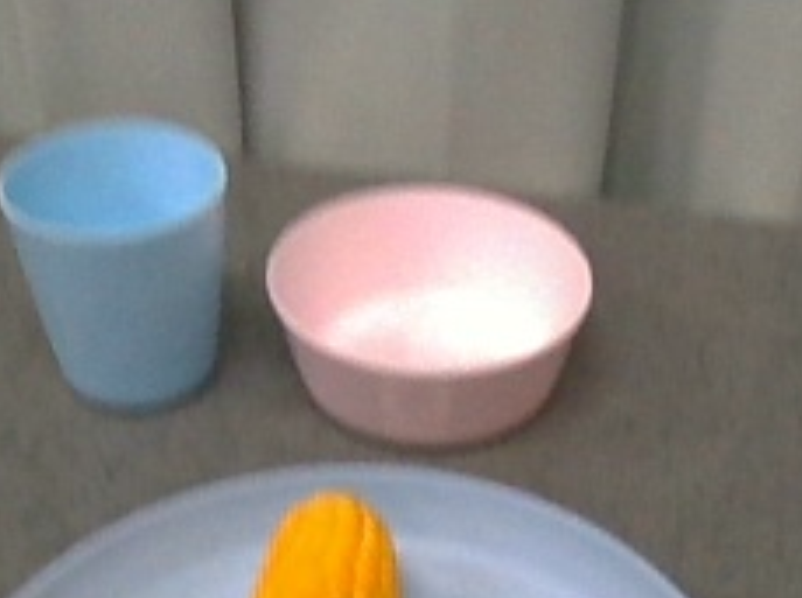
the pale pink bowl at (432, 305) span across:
11 cm
